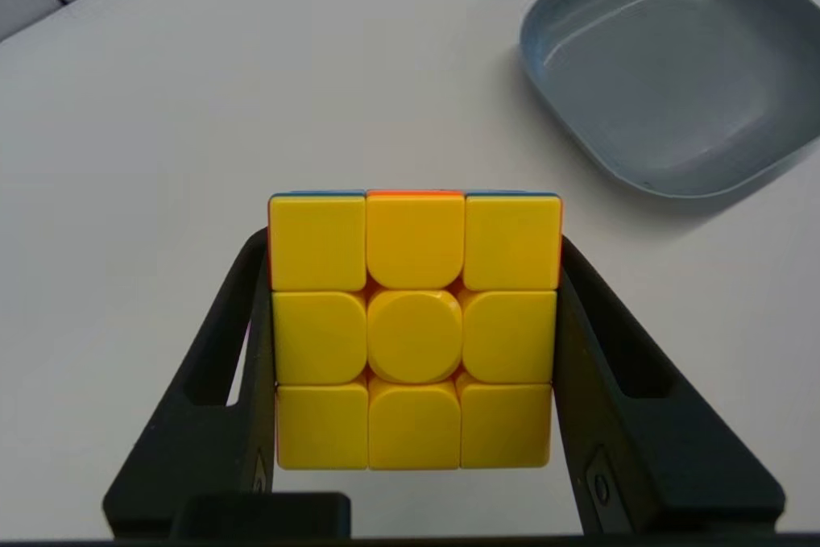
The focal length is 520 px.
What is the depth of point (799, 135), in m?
0.247
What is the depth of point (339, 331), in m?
0.111
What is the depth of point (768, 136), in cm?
25.4
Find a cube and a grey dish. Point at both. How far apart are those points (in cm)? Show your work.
Cube: at (504, 424), depth ≈ 11.3 cm
Grey dish: at (694, 68), depth ≈ 26.9 cm
Gap across the image ≈ 19.6 cm
Depth gap = 26.9 - 11.3 = 15.6 cm
Straight-line distance = √(gap across the image² + depth gap²) = √(19.6² + 15.6²) = 25.1 cm
